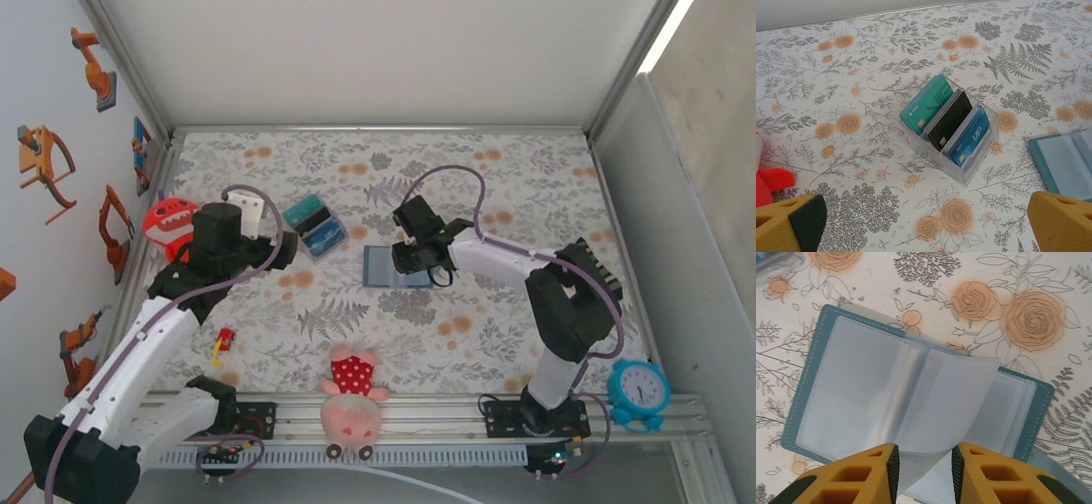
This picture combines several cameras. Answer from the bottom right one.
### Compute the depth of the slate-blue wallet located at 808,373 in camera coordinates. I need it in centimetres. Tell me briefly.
From the viewpoint of this photo, the slate-blue wallet located at 808,373 is 14 centimetres away.

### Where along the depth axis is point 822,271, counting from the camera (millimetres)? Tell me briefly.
Point 822,271 lies at roughly 149 millimetres from the camera.

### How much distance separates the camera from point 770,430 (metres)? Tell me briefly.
Measured from the camera, point 770,430 is 0.15 metres away.

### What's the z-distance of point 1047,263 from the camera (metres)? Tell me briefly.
Point 1047,263 sits 0.13 metres from the camera.

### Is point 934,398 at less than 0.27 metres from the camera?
Yes.

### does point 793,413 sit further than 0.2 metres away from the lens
No.

